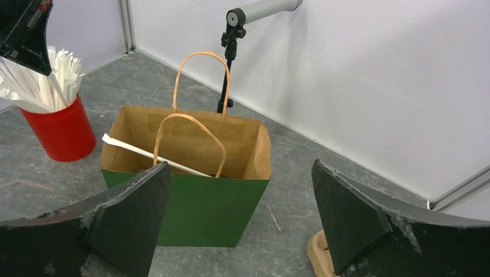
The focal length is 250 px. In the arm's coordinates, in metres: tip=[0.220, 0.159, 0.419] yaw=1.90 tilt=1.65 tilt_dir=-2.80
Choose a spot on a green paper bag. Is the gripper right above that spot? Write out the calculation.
Green paper bag: pixel (213, 203)
Going straight down, the gripper lands: below the picture
Gap right in the picture: about -0.004 m
Gap up in the picture: about 0.094 m
Picture right, in the arm's axes = (cos(yaw), sin(yaw)) = (cos(1.90), sin(1.90)) = (-0.323, 0.946)
Picture up, in the arm's axes = (-sin(yaw), cos(yaw)) = (-0.946, -0.323)
Move = gap right * picture right + gap up * picture up = -0.004 * (-0.323, 0.946) + 0.094 * (-0.946, -0.323) = (-0.088, -0.034) m
New position = tip + move = (0.220, 0.159) + (-0.088, -0.034) = (0.132, 0.125) m
Length of the move = sqrt((-0.088)^2 + (-0.034)^2) = 0.094 m
Lined up (within 0.02 m)? 0.094 >= 0.02, so no
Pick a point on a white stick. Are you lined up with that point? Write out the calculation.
White stick: pixel (107, 139)
Going straight down, the gripper lands: below the picture
Gap right in the picture: about -0.148 m
Gap up in the picture: about 0.127 m
Picture right, in the arm's axes = (cos(yaw), sin(yaw)) = (cos(1.90), sin(1.90)) = (-0.323, 0.946)
Picture up, in the arm's axes = (-sin(yaw), cos(yaw)) = (-0.946, -0.323)
Move = gap right * picture right + gap up * picture up = -0.148 * (-0.323, 0.946) + 0.127 * (-0.946, -0.323) = (-0.072, -0.181) m
New position = tip + move = (0.220, 0.159) + (-0.072, -0.181) = (0.148, -0.022) m
Length of the move = sqrt((-0.072)^2 + (-0.181)^2) = 0.195 m
Lined up (within 0.02 m)? 0.195 >= 0.02, so no
